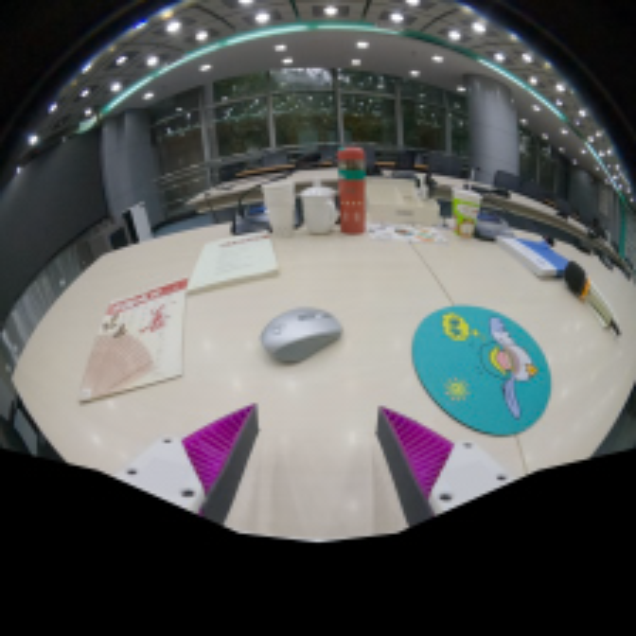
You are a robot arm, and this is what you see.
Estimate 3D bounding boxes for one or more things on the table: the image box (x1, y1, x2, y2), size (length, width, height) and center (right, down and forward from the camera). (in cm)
- silver computer mouse: [261, 307, 344, 363]; [8.7, 5.2, 3.5]; [-2.0, 2.1, 29.4] cm

